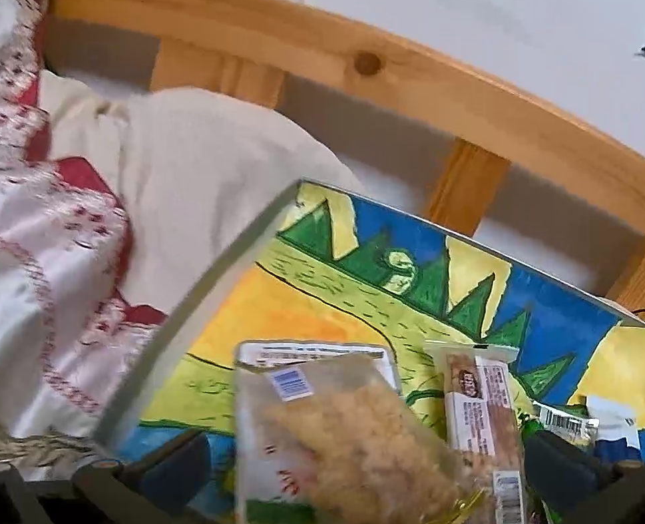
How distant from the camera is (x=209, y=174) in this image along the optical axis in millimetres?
343

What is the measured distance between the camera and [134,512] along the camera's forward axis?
0.073 m

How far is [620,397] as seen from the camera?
0.992 ft

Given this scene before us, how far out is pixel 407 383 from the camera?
287 mm

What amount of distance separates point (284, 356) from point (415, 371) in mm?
81

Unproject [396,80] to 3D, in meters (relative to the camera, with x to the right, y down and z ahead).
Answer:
(0.052, -0.136, 0.347)

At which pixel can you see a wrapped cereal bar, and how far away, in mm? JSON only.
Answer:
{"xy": [482, 433], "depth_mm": 232}

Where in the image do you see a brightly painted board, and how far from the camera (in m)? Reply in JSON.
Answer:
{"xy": [299, 306], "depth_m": 0.318}

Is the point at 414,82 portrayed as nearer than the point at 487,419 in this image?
No

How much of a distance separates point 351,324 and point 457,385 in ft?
0.276

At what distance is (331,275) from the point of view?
34.2 cm

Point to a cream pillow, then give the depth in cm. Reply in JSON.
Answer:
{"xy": [206, 153], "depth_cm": 34.6}

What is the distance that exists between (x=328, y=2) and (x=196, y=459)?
394 millimetres

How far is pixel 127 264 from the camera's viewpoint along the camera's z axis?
0.298 metres

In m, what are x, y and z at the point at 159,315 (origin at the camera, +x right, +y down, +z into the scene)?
(-0.100, 0.031, 0.289)

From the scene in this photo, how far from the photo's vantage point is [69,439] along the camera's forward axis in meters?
0.214

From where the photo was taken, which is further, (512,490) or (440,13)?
(440,13)

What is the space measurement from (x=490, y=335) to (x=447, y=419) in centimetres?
10.1

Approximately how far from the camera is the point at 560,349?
1.067 ft

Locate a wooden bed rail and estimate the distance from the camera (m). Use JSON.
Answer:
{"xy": [365, 60], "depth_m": 0.346}
